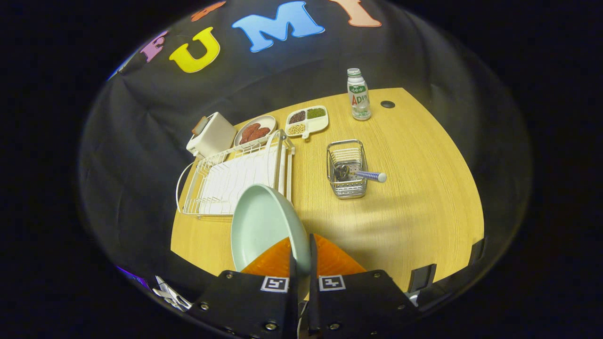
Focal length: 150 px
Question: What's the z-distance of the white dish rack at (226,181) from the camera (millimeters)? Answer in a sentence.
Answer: The white dish rack at (226,181) is at a depth of 487 millimetres.

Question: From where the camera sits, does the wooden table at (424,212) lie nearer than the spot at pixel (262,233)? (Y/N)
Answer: N.

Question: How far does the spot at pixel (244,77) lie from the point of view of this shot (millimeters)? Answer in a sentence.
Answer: Relative to the camera, the spot at pixel (244,77) sits at a depth of 552 millimetres.

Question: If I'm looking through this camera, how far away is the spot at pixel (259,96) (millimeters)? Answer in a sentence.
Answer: The camera's distance to the spot at pixel (259,96) comes out to 663 millimetres.

